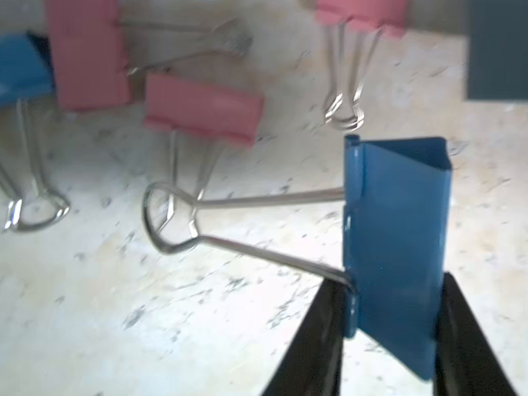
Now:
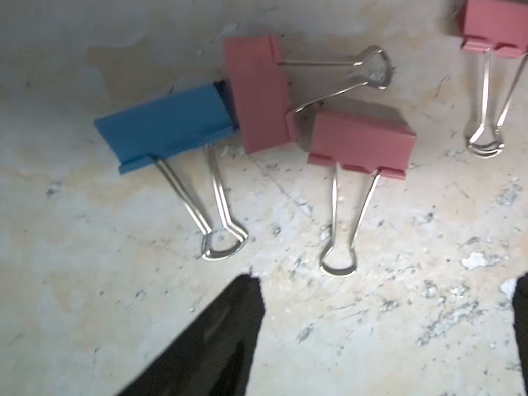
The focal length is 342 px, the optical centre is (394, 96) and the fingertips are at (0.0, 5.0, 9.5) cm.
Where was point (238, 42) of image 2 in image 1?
out of view
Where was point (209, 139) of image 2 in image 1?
[21, 95]
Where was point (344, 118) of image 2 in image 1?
[181, 79]
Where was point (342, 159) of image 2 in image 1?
[180, 121]
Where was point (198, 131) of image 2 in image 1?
[7, 86]
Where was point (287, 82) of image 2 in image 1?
[124, 42]
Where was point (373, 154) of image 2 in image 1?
[215, 116]
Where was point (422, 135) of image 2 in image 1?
[278, 105]
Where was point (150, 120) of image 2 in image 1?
out of view
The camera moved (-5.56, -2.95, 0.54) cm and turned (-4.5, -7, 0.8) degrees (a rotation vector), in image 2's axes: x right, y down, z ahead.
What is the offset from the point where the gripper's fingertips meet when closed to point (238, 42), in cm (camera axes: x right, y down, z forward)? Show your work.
Same point in image 1: out of view, so can't triangulate
Depth ≈ 15.9 cm
Right of the camera ≈ -7.2 cm
Down from the camera ≈ -2.3 cm
Offset = (right, down, depth) − fingertips = (-7.2, -2.3, 15.9) − (0.0, 5.0, 9.5) = (-7.2, -7.3, 6.4) cm
Between the fingers? no
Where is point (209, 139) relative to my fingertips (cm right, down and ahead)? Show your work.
Same point in image 1: (21, 95)
Lens distortion: small
Corrected for the turn = (21, 95) rotated by (4.5, 7, -0.8) degrees = (101, 74)
Shift in x = 101 − 209 = -108 px
Pixels from centre = 101 − 394 = -293 px
Depth = (focal length × move right − pixels from centre × move ahead) ÷ shift = (342 × (-5.56) − (-293) × 0.54) ÷ (-108) = (-1901.52 − (-158.22)) ÷ (-108) = -1743.3 ÷ (-108) = 16.1 cm
Right of the camera = (x − centre x) × depth ÷ focal length = (209 − 394) × 16.1 ÷ 342 = -8.7 cm
Down from the camera = (y − centre y) × depth ÷ focal length = (139 − 96) × 16.1 ÷ 342 = 2.0 cm
Offset = (right, down, depth) − fingertips = (-8.7, 2.0, 16.1) − (0.0, 5.0, 9.5) = (-8.7, -3.0, 6.6) cm
Between the fingers? no
